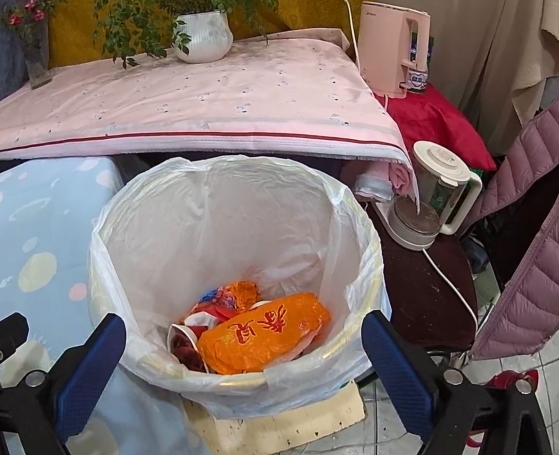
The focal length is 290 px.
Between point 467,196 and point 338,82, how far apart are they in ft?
1.241

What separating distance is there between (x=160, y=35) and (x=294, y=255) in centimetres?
64.0

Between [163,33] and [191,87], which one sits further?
[163,33]

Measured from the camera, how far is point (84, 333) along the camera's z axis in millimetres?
174

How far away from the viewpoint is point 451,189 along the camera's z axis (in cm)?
51.2

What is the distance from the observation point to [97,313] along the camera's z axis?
17.3 cm

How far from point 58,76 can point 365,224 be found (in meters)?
1.257

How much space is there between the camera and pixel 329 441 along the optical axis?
69.4 centimetres

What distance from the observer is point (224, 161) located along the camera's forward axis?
0.315 metres

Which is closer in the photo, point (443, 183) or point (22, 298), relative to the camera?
point (22, 298)

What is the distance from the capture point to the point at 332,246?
290 mm

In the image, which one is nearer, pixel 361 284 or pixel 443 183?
pixel 361 284

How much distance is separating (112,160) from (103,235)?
214 mm

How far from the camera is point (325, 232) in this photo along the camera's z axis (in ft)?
1.021

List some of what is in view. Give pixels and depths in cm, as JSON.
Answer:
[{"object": "crumpled wrapper", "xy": [237, 292], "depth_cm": 43.0}, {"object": "paper cup", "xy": [185, 342], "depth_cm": 30.3}, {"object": "bin", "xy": [233, 220], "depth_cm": 36.3}, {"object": "orange packet", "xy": [266, 333], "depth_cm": 29.4}]

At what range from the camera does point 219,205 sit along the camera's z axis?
0.346 metres

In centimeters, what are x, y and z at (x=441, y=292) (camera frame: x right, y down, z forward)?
(35.0, 13.3, 54.4)

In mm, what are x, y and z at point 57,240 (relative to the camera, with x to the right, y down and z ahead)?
(-231, 12, 243)
